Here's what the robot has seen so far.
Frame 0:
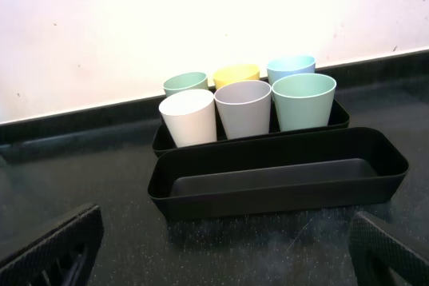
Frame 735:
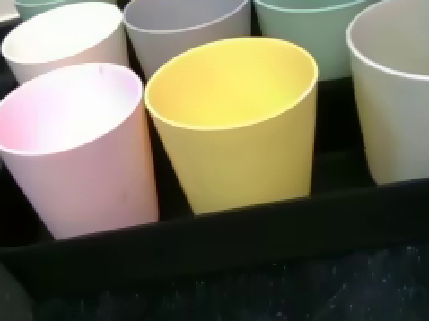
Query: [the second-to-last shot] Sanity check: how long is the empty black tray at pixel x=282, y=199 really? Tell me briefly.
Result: Roughly 265 millimeters at its longest.
